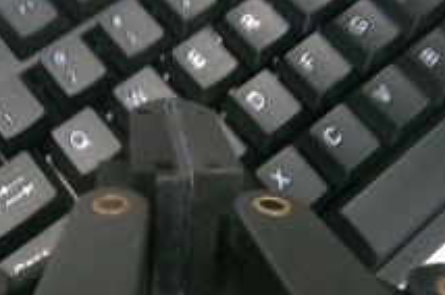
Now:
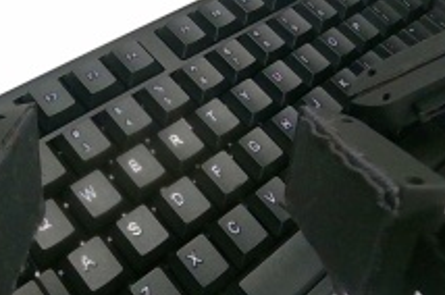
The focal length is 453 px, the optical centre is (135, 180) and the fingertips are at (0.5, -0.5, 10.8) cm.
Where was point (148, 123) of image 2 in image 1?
[211, 4]
